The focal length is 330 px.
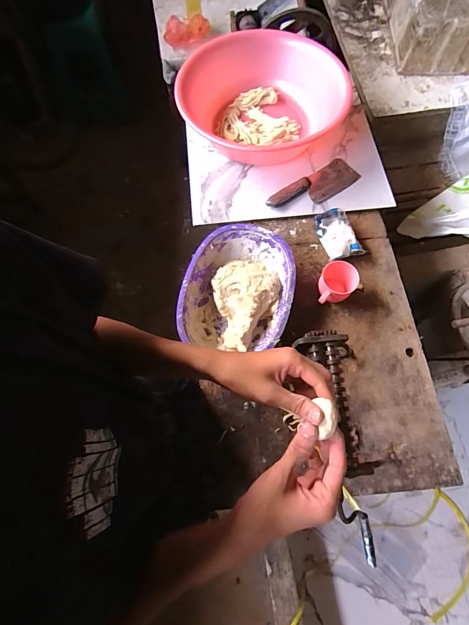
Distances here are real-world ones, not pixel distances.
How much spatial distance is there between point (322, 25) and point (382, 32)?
65.3 cm

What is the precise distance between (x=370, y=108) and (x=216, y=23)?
2.517ft

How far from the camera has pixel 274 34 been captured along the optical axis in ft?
2.835

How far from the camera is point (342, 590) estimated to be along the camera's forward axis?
1.253 metres

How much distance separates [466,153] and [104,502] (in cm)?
162.8

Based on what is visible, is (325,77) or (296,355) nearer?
(296,355)

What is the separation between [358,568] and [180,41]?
2.179 meters

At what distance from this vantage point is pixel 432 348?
111.4cm

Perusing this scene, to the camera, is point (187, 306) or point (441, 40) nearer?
point (187, 306)

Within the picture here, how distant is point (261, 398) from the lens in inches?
13.82

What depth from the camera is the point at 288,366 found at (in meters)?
0.360

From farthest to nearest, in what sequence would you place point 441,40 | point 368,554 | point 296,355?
1. point 441,40
2. point 368,554
3. point 296,355

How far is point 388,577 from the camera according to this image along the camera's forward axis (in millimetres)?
1259

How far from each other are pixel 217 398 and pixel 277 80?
854mm

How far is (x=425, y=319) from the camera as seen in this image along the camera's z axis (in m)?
1.127

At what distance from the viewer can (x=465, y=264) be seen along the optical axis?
975 millimetres

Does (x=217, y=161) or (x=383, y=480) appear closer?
(x=383, y=480)

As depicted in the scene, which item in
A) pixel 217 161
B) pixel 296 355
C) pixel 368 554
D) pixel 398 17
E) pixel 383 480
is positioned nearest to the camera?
pixel 296 355

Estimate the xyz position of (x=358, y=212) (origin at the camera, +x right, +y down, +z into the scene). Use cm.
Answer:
(30.2, -24.4, 81.1)

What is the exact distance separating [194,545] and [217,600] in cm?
131.3

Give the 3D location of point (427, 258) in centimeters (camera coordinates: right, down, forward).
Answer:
(60.5, -16.8, 104.5)

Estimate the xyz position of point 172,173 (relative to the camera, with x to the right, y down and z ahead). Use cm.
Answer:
(-33.6, -74.9, 179.6)

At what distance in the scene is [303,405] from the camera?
344mm
